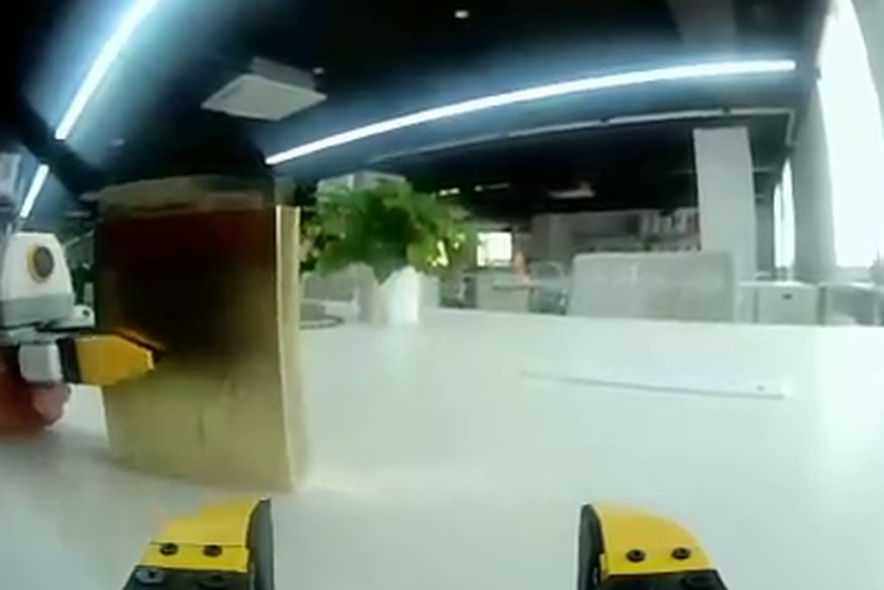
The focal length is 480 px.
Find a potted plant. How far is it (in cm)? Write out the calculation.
Pixel: (382, 241)
Opposite edges: (320, 194), (430, 272)
Size in the image = sqrt((430 - 320)**2 + (272 - 194)**2) = 135 px
Physical size ~ 28.5 cm
Depth = focal length * physical size / size in the image = 480 * 28.5 / 135 = 101.3 cm
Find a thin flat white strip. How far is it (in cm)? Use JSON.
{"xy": [658, 384], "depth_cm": 44.0}
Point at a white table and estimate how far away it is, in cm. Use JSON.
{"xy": [775, 469], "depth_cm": 21.7}
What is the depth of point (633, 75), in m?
3.593
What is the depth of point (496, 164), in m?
5.437
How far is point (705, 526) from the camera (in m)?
0.176
